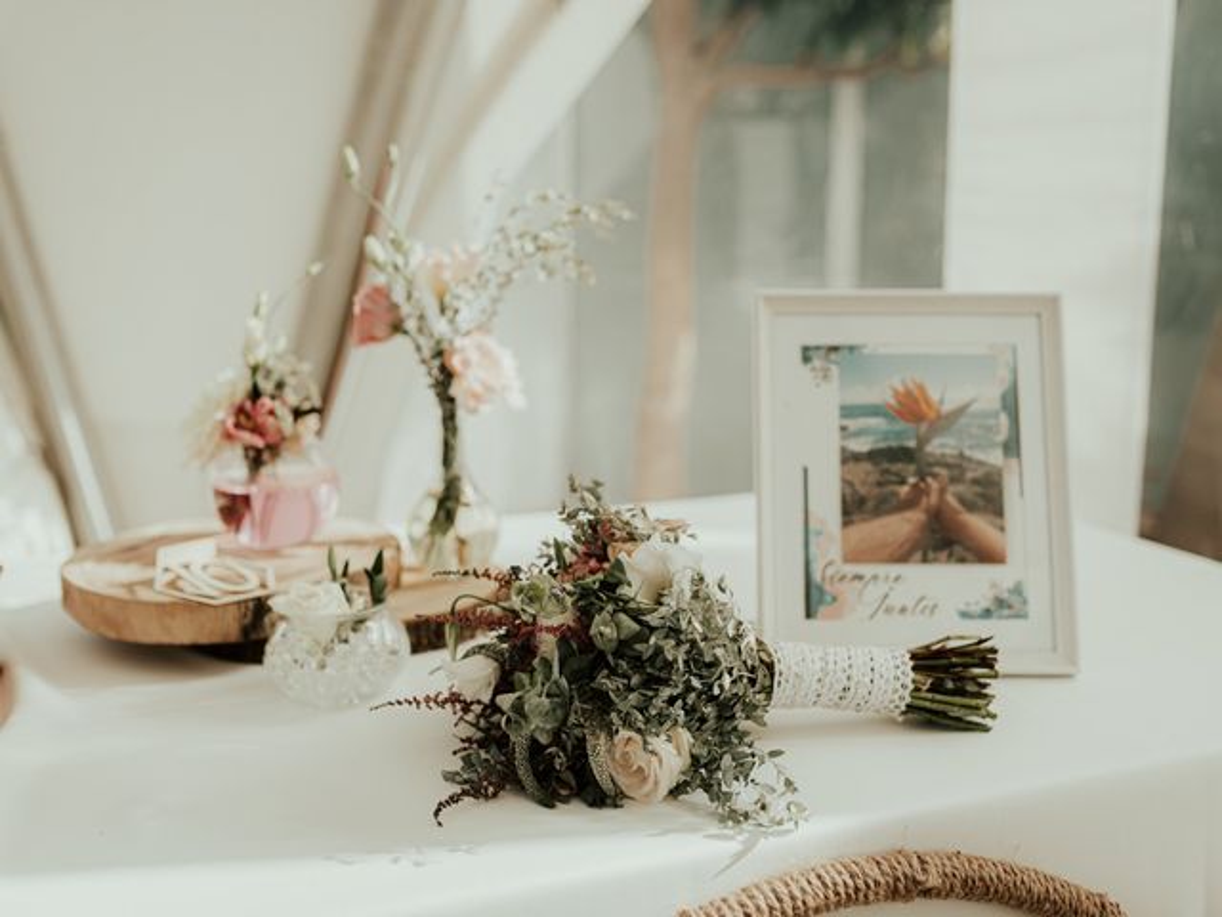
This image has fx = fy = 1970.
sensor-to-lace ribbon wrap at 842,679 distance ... 1.33 metres
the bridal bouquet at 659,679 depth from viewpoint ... 1.23 metres
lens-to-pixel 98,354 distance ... 2.07 metres
